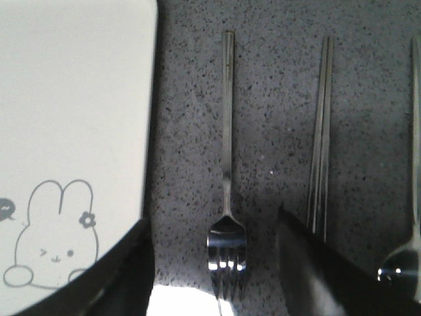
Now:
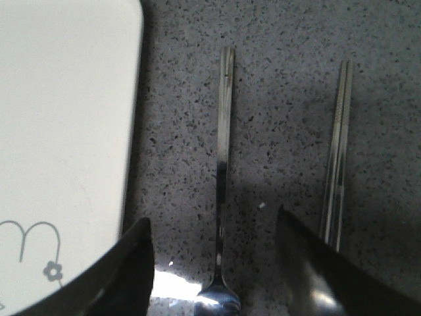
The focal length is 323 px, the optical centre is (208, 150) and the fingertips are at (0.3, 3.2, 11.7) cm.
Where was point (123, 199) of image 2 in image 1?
[145, 157]
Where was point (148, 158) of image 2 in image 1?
[164, 123]
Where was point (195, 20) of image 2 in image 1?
[200, 10]
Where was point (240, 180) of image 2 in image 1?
[243, 138]
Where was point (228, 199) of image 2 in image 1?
[233, 154]
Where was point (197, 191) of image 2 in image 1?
[207, 148]
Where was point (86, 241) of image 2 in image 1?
[115, 194]
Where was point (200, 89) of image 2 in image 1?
[206, 66]
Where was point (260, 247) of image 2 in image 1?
[261, 192]
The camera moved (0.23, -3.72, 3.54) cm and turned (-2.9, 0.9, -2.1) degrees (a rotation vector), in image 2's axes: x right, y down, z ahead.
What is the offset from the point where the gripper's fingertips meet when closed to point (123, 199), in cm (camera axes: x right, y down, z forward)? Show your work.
Match in image 1: (145, 157)
Lens distortion: small
Without the rotation = (145, 157) rotated by (2.9, -0.9, 2.1) degrees = (140, 138)
Disparity in y = 138 - 199 = -61 px
Pixels from centre = 138 - 150 = -12 px
Depth = (focal length * move down - pixels from centre * move ahead) / disparity = (323 * (-3.72) - (-12) * 3.54) / (-61) = (-1201.56 - (-42.48)) / (-61) = -1159.08 / (-61) = 19.0 cm
Right of the camera = (x - centre x) * depth / focal length = (123 - 208) * 19.0 / 323 = -5.0 cm
Down from the camera = (y - centre y) * depth / focal length = (199 - 150) * 19.0 / 323 = 2.9 cm
From the fingertips = (right, down, depth) - fingertips = (-5.0, 2.9, 19.0) - (0.3, 3.2, 11.7) = (-5.3, -0.3, 7.3) cm
Between the fingers? no
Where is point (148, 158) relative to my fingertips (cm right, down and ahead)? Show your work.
Match in image 1: (164, 123)
Lens distortion: small
Without the rotation = (164, 123) rotated by (2.9, -0.9, 2.1) degrees = (160, 105)
Disparity in y = 105 - 158 = -53 px
Pixels from centre = 105 - 150 = -45 px
Depth = (focal length * move down - pixels from centre * move ahead) / disparity = (323 * (-3.72) - (-45) * 3.54) / (-53) = (-1201.56 - (-159.3)) / (-53) = -1042.26 / (-53) = 19.7 cm
Right of the camera = (x - centre x) * depth / focal length = (148 - 208) * 19.7 / 323 = -3.7 cm
Down from the camera = (y - centre y) * depth / focal length = (158 - 150) * 19.7 / 323 = 0.5 cm
From the fingertips = (right, down, depth) - fingertips = (-3.7, 0.5, 19.7) - (0.3, 3.2, 11.7) = (-4.0, -2.7, 8.0) cm
Between the fingers? no
